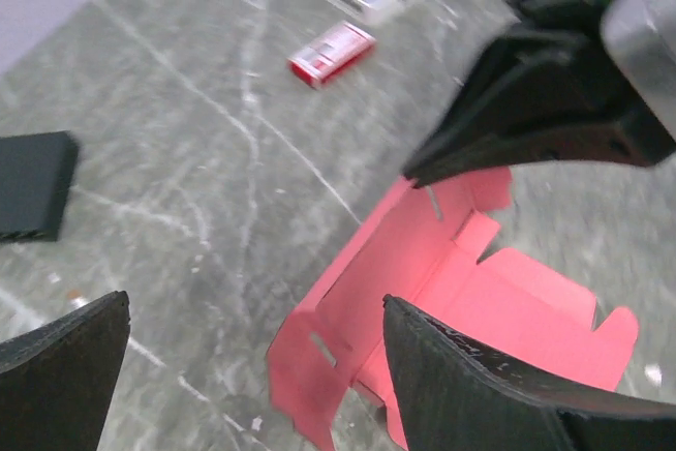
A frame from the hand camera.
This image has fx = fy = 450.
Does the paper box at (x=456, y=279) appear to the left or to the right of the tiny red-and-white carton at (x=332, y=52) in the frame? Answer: Right
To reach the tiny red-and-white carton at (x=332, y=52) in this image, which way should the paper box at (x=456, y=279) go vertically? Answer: Up
